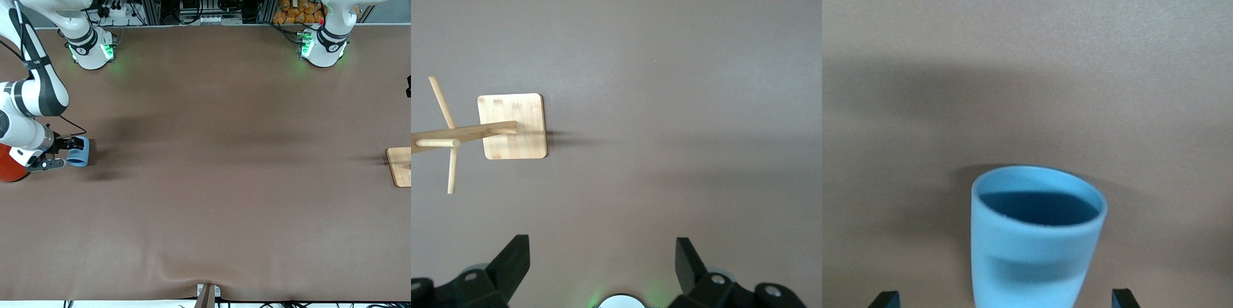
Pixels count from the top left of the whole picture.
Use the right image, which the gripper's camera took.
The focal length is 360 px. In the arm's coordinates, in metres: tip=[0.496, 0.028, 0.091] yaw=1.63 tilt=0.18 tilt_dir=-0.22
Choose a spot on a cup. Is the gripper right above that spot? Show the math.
Cup: pixel (1033, 267)
Going straight down, the gripper lands at: (1013, 259)
Error right in the image ≈ 0.012 m
Error up in the image ≈ -0.005 m
Image right, in the arm's axes = (cos(yaw), sin(yaw)) = (cos(1.63), sin(1.63)) = (-0.059, 0.998)
Image up, in the arm's axes = (-sin(yaw), cos(yaw)) = (-0.998, -0.059)
Move = error right · image right + error up · image up = 0.012 · (-0.059, 0.998) + (-0.005) · (-0.998, -0.059) = (0.004, 0.012) m
New position = tip + move = (0.496, 0.028) + (0.004, 0.012) = (0.500, 0.040) m
Distance to move = √(0.004² + 0.012²) = 0.013 m
Lined up (within 0.02 m)? 0.013 < 0.02, so yes
